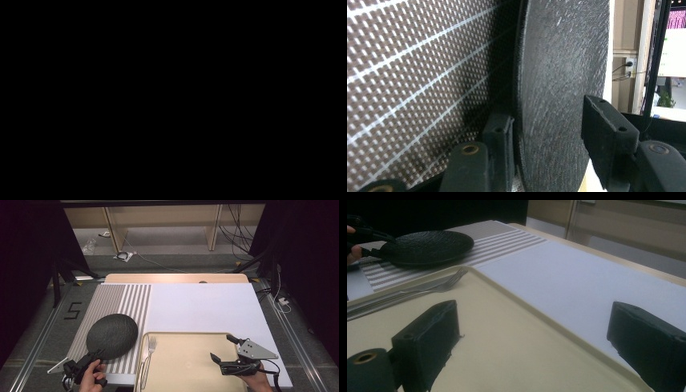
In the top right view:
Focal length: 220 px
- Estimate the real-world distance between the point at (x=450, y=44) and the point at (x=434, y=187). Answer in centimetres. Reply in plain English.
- The vector from the point at (x=450, y=44) to the point at (x=434, y=187) has a length of 4.8 centimeters.
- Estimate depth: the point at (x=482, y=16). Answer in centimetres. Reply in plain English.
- Looking through the camera, the point at (x=482, y=16) is about 9.3 centimeters away.
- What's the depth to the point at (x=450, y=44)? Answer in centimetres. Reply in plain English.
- The range from the camera to the point at (x=450, y=44) is 8.0 centimeters.
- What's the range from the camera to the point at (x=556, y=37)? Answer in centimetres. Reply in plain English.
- The point at (x=556, y=37) lies at roughly 14.5 centimeters from the camera.
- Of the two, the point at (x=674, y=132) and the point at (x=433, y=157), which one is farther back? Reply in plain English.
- Looking at the point at (x=674, y=132) and the point at (x=433, y=157), the one further back is the point at (x=674, y=132).
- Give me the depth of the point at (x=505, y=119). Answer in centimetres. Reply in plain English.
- The distance from the camera to the point at (x=505, y=119) is 7.9 centimeters.
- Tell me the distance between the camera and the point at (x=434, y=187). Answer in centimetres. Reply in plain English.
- The distance from the camera to the point at (x=434, y=187) is 6.3 centimeters.
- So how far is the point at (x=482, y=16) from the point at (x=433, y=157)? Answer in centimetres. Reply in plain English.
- Measured in 3D, the distance from the point at (x=482, y=16) to the point at (x=433, y=157) is 5.9 centimeters.
